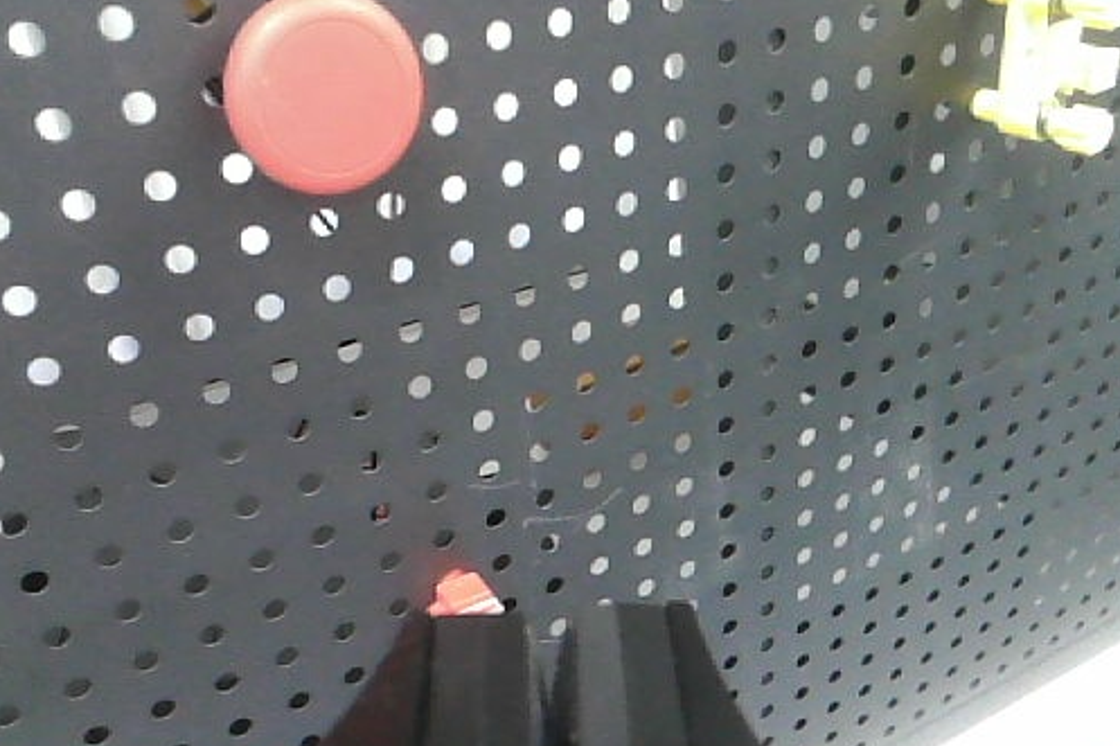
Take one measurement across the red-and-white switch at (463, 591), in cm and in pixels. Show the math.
Physical span ≈ 1.6 cm
Edge pixels: (433, 591), (494, 591)
Span in the image = 494 − 433 = 61 px
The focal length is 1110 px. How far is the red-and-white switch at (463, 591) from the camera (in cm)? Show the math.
Distance = focal length × physical span ÷ span in the image = 1110 × 1.6 ÷ 61 = 29.1 cm
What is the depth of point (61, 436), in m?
0.24
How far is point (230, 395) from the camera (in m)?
0.25
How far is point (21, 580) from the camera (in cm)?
24.7
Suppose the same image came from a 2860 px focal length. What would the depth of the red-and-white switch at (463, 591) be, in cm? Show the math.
Distance = focal length × physical span ÷ span in the image = 2860 × 1.6 ÷ 61 = 75.0 cm
